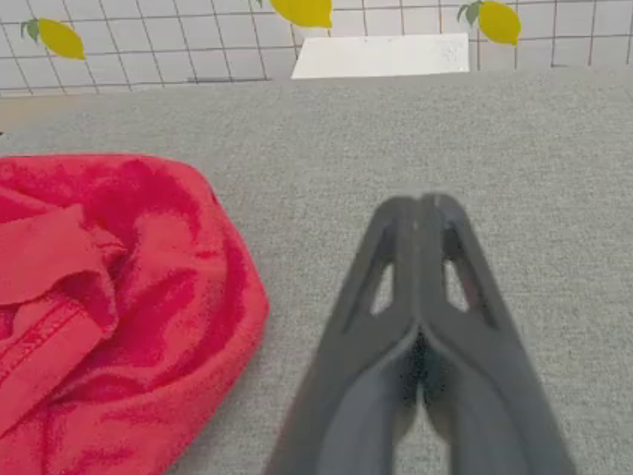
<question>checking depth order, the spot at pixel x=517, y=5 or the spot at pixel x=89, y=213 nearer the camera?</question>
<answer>Between the spot at pixel x=517, y=5 and the spot at pixel x=89, y=213, the lens is nearest to the spot at pixel x=89, y=213.</answer>
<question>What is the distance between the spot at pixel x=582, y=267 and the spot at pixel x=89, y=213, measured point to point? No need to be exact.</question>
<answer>Between the spot at pixel x=582, y=267 and the spot at pixel x=89, y=213, the distance is 0.20 meters.</answer>
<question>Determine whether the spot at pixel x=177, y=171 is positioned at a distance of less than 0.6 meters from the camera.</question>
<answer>yes</answer>
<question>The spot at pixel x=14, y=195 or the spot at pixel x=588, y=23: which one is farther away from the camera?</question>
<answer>Of the pair the spot at pixel x=14, y=195 and the spot at pixel x=588, y=23, the one farther out is the spot at pixel x=588, y=23.</answer>
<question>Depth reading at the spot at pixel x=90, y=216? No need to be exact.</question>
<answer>The spot at pixel x=90, y=216 appears at a camera distance of 0.31 meters.</answer>
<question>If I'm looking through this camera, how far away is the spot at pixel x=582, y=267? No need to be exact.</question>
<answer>The distance between the lens and the spot at pixel x=582, y=267 is 0.30 meters.</answer>
